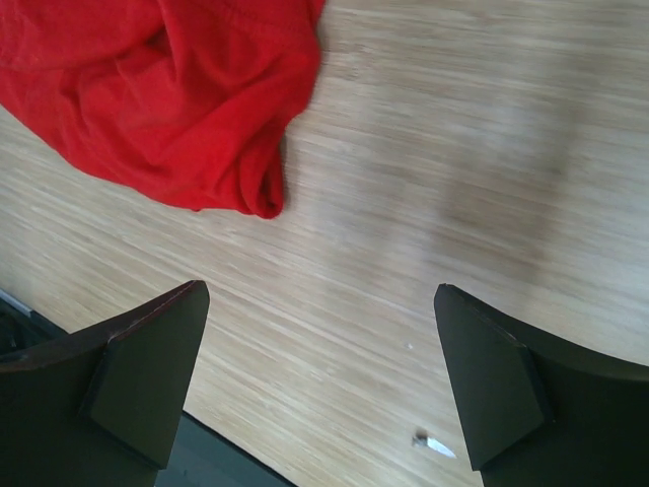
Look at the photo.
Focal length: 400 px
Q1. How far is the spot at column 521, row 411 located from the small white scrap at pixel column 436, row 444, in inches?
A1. 6.1

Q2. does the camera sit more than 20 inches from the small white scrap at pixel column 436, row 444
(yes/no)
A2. no

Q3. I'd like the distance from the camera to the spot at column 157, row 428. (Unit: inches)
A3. 4.2

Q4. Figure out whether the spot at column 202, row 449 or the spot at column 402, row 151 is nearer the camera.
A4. spot at column 402, row 151

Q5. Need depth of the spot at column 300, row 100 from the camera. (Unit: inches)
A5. 7.7

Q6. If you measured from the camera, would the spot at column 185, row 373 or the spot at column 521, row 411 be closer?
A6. spot at column 521, row 411

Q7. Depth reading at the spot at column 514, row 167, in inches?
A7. 6.4

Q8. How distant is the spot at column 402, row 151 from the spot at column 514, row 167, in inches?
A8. 1.9

